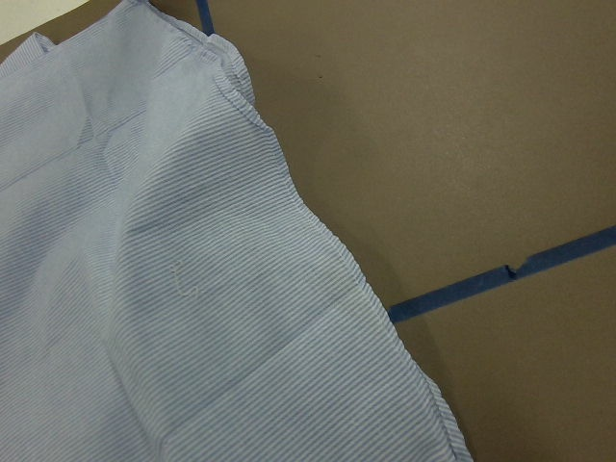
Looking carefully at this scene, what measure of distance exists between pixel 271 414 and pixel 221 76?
202 millimetres

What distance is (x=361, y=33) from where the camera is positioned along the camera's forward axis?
1.120ft

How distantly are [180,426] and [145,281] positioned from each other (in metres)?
0.08

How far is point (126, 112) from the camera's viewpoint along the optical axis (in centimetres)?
36.3

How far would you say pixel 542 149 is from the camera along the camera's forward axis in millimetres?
267

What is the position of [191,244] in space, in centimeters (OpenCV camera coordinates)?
(-6.9, 0.9, 26.1)

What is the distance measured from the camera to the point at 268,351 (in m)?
0.24

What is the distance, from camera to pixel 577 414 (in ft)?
0.69

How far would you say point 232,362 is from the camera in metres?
0.24

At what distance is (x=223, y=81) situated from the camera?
0.910 ft

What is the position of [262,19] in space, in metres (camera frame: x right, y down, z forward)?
(-0.040, -0.177, 0.375)

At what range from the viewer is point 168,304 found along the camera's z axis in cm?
24.5

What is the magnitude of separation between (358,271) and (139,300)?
0.12m

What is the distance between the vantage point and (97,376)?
0.27 meters

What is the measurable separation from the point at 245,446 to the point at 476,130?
0.751 feet

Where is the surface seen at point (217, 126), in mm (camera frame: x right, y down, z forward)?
(-56, -62, 270)

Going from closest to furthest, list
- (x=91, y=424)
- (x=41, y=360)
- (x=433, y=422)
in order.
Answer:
1. (x=433, y=422)
2. (x=91, y=424)
3. (x=41, y=360)

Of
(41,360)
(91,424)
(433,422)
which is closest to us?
(433,422)

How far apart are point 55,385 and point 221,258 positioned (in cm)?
13.6

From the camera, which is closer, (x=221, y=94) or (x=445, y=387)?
(x=445, y=387)

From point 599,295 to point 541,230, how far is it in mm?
44

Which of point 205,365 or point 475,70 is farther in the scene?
point 475,70
